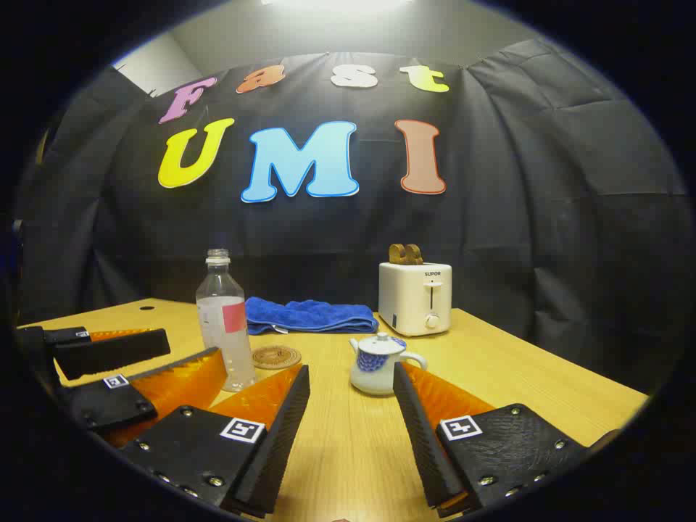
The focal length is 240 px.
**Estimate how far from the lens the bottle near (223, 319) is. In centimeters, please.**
22.3 cm

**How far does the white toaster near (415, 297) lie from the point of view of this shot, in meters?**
0.431 m

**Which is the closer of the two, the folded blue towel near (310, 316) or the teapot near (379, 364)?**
the teapot

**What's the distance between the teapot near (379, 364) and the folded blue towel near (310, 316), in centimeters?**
27.5 cm

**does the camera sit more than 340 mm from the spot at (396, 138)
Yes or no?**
yes

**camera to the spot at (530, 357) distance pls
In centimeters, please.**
26.2 cm

